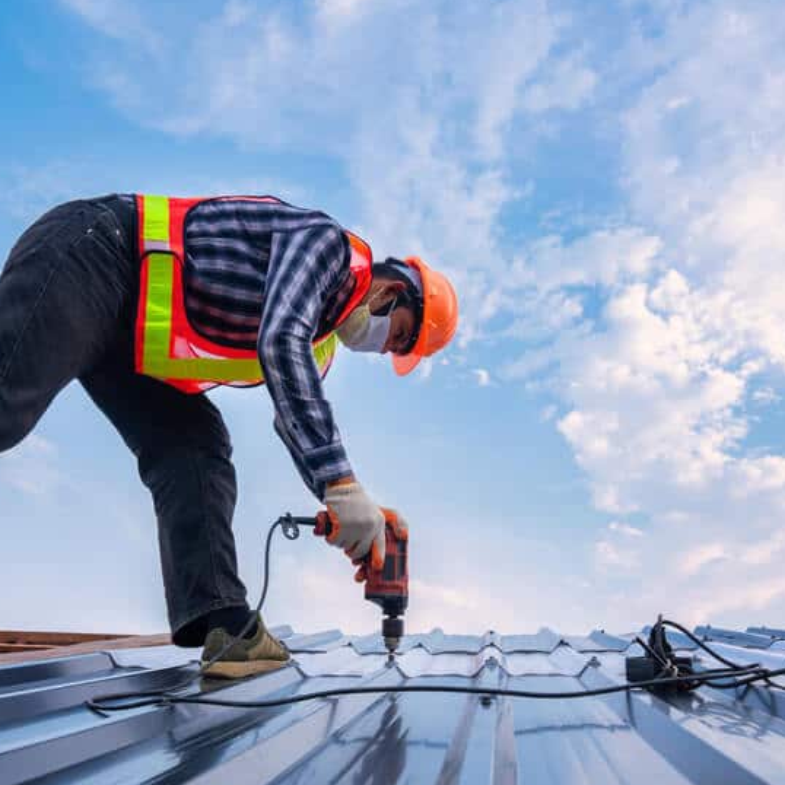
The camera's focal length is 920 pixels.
Operator: Would the white glove at 355,521 make it through a 0.2 meters-wide passage?
A) Yes
B) No
Robot: A) Yes
Operator: If I'm looking through this camera, how far away is the black trousers?
A) 1.16 meters
B) 1.64 meters
Robot: B) 1.64 meters
